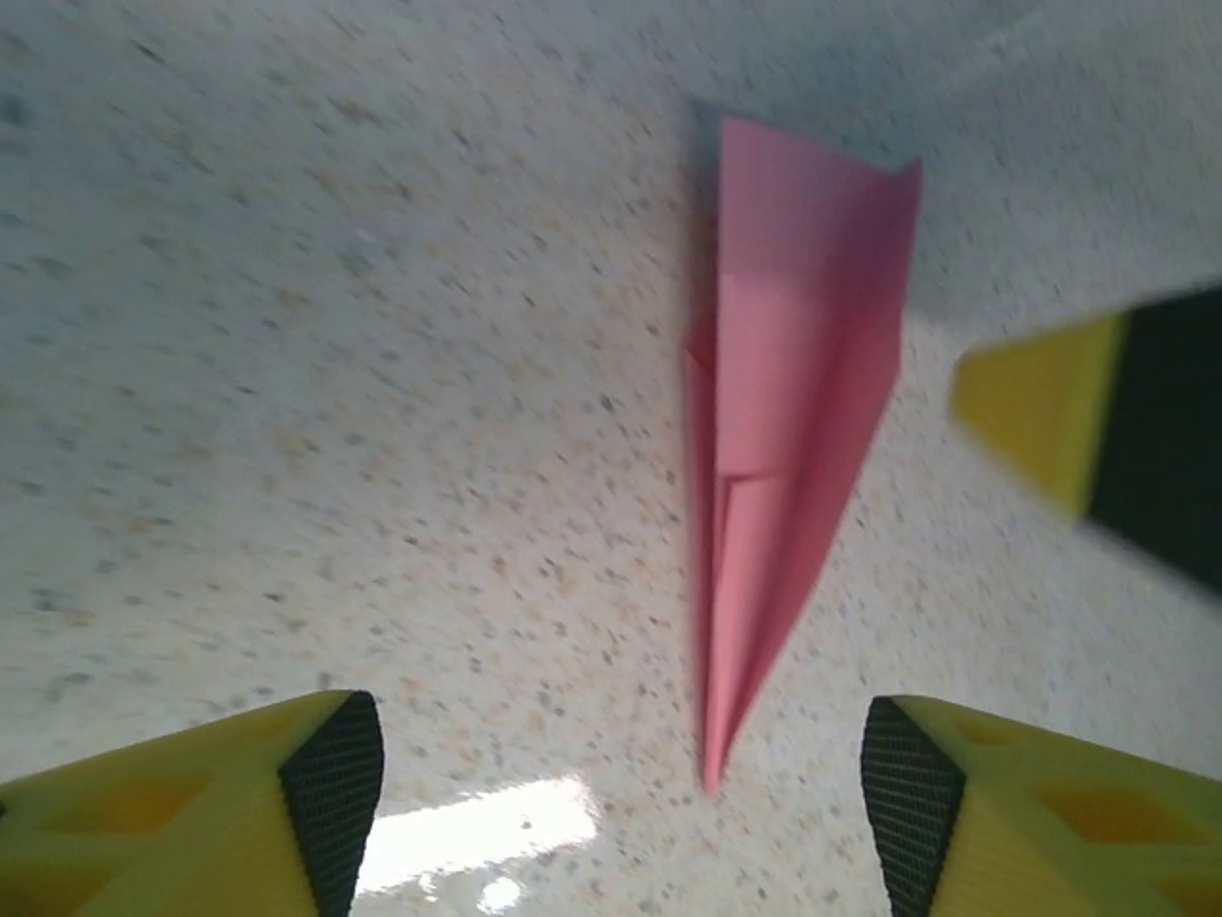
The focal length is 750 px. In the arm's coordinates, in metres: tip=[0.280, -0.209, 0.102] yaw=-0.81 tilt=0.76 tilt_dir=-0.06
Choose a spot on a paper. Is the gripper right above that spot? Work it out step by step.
Paper: pixel (795, 352)
Where the gripper would land: (391, 613)
Error right in the picture ≈ 0.121 m
Error up in the picture ≈ 0.069 m
Picture right, in the arm's axes = (cos(yaw), sin(yaw)) = (cos(-0.81), sin(-0.81)) = (0.689, -0.724)
Picture up, in the arm's axes = (-sin(yaw), cos(yaw)) = (0.724, 0.689)
Move = error right · picture right + error up · picture up = 0.121 · (0.689, -0.724) + 0.069 · (0.724, 0.689) = (0.133, -0.040) m
New position = tip + move = (0.280, -0.209) + (0.133, -0.040) = (0.413, -0.249) m
Length of the move = √(0.133² + (-0.040)²) = 0.139 m
Lined up (within 0.02 m)? 0.139 ≥ 0.02, so no
